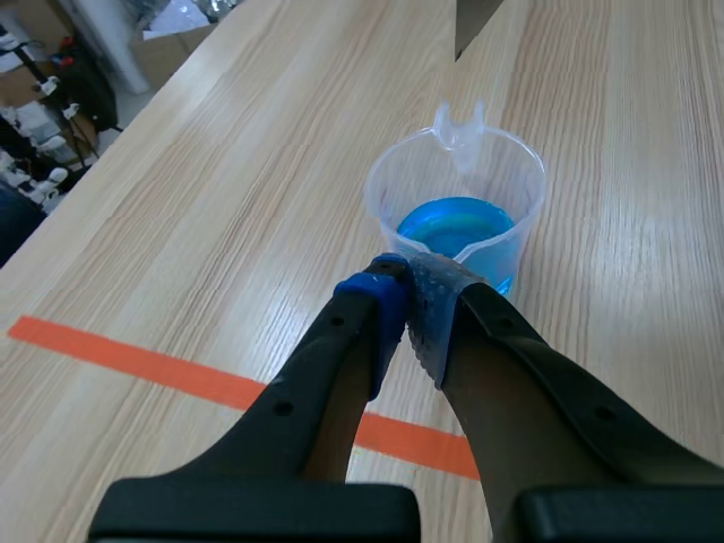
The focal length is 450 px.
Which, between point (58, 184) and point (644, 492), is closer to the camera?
point (644, 492)

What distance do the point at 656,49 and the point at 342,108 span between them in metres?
0.296

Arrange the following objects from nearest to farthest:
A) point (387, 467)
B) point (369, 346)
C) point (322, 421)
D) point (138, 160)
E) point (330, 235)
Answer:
point (322, 421), point (369, 346), point (387, 467), point (330, 235), point (138, 160)

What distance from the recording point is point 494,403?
8.0cm

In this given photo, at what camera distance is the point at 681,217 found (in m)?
0.296

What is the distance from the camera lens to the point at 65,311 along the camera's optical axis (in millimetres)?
346

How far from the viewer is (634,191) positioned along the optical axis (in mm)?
315

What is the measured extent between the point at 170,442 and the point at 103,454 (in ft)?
0.144

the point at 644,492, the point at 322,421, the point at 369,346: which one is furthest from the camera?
the point at 369,346

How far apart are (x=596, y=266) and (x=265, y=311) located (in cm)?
22.4

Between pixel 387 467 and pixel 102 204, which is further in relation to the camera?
pixel 102 204

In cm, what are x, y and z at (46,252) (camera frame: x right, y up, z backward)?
(-28.4, 2.4, -39.2)

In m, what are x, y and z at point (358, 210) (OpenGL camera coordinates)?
(-0.006, 0.054, -0.353)

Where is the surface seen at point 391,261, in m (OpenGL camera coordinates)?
(0.007, 0.005, -0.113)

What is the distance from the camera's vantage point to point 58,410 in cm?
29.5

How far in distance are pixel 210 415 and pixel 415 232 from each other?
17.4 centimetres

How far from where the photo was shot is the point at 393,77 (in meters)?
0.454

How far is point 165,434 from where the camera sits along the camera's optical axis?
10.70 inches

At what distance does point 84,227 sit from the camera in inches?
15.83

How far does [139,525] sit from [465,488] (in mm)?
216

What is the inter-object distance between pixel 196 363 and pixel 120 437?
62 mm

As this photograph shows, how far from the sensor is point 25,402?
30.4 cm
